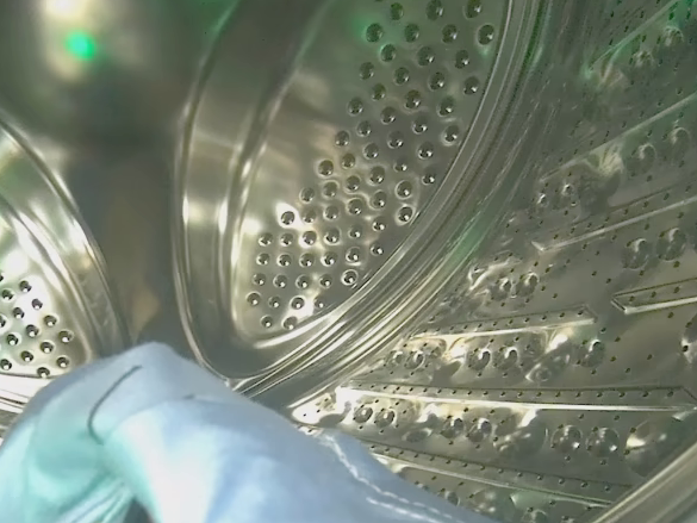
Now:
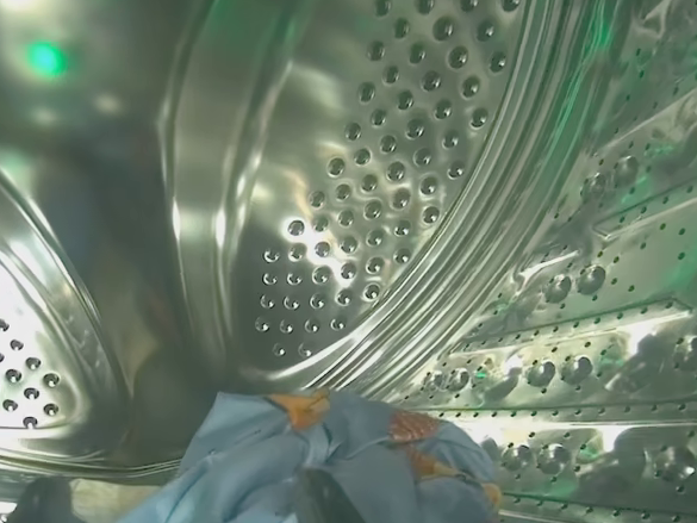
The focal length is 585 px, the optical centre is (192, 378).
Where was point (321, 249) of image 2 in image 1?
[308, 237]
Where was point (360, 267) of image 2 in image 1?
[341, 255]
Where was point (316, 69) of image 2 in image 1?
[317, 78]
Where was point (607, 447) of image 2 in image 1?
[521, 423]
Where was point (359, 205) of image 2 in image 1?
[343, 202]
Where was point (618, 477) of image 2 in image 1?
[526, 447]
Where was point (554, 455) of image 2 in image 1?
[480, 427]
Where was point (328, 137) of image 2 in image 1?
[322, 139]
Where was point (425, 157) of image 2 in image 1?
[403, 165]
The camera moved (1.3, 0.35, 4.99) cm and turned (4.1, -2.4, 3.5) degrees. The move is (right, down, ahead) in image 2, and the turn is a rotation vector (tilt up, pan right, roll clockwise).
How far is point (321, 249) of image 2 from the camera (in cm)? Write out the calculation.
In image 1: (308, 237)
Lens distortion: small
Without the rotation = (308, 237) rotated by (-4.1, 2.4, -3.5) degrees = (324, 272)
Shift in y = 272 - 249 = 23 px
Pixels from centre = 272 - 378 = -106 px
Depth = (focal length * move down - pixels from centre * move ahead) / shift = (585 * 0.35 - (-106) * 4.99) / 23 = (204.75 - (-528.94)) / 23 = 733.69 / 23 = 31.9 cm
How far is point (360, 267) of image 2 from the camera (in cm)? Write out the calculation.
In image 1: (341, 255)
Lens distortion: small
Without the rotation = (341, 255) rotated by (-4.1, 2.4, -3.5) degrees = (359, 287)
Shift in y = 287 - 267 = 20 px
Pixels from centre = 287 - 378 = -91 px
Depth = (focal length * move down - pixels from centre * move ahead) / shift = (585 * 0.35 - (-91) * 4.99) / 20 = (204.75 - (-454.09)) / 20 = 658.84 / 20 = 32.9 cm
